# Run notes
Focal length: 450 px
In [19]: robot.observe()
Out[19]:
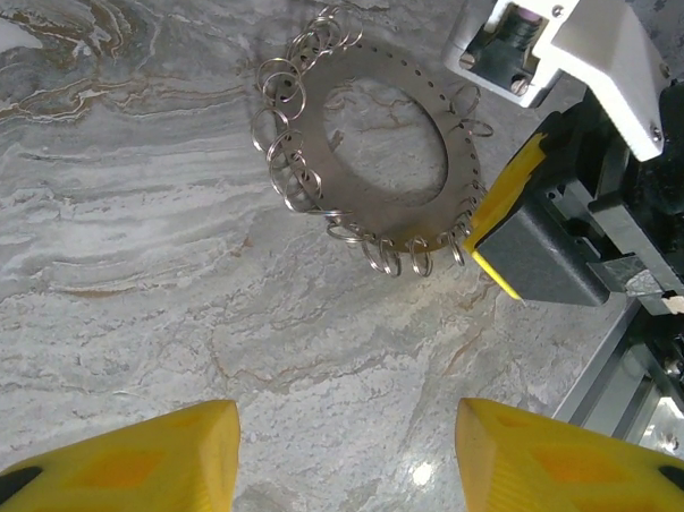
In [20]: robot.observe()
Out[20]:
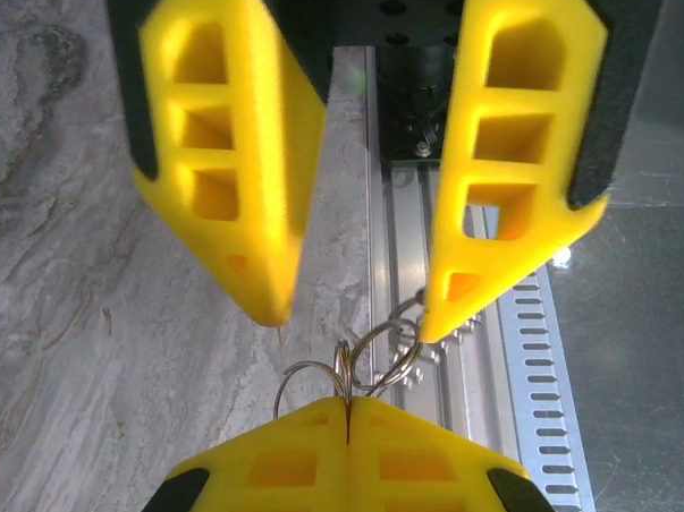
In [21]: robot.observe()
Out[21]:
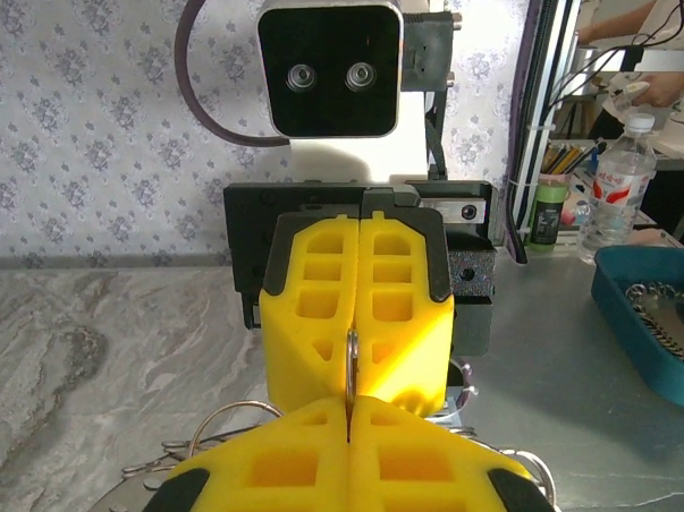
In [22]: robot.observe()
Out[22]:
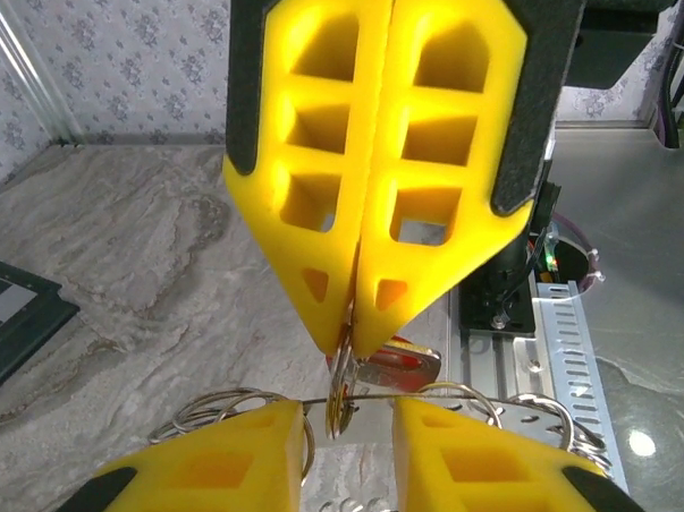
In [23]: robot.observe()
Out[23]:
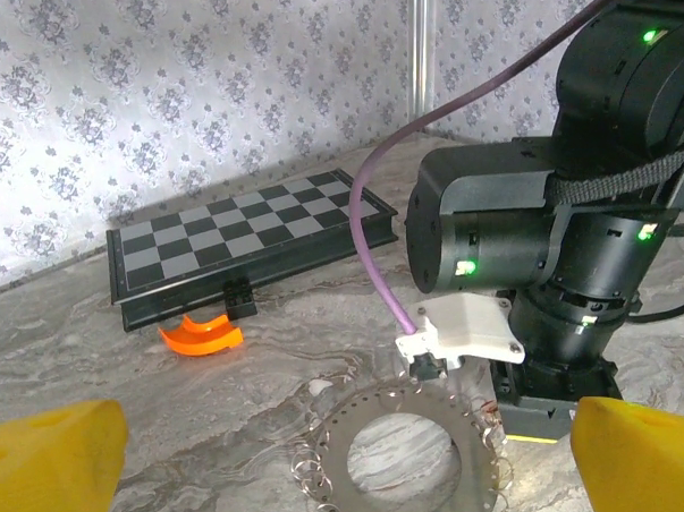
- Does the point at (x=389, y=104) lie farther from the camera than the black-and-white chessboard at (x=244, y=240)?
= Yes
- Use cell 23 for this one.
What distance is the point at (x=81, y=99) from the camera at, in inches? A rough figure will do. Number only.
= 23
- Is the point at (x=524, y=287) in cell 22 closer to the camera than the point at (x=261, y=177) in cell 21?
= Yes
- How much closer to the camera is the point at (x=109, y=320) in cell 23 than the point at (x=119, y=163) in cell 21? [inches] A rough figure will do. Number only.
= 7
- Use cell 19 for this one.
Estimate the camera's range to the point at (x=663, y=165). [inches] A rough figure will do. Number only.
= 6
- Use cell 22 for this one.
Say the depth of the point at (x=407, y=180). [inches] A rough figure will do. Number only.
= 3
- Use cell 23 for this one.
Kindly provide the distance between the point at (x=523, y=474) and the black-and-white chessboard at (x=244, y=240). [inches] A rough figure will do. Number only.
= 15
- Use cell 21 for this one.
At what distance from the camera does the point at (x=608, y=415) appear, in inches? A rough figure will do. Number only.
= 18
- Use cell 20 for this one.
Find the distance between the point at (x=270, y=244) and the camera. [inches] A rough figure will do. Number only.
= 3
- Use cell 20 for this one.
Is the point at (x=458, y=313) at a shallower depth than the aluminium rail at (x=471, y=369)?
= Yes
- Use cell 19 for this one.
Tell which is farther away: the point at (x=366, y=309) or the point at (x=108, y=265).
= point at (x=366, y=309)
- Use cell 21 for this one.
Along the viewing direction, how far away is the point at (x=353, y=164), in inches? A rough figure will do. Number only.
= 7
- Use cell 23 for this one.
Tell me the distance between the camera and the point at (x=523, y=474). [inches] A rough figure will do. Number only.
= 13
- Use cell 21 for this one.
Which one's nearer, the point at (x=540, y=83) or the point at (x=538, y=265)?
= point at (x=540, y=83)
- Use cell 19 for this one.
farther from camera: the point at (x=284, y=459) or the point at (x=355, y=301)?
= point at (x=355, y=301)
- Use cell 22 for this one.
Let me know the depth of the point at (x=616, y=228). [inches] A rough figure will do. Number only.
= 20
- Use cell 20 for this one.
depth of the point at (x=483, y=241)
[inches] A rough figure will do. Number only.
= 3
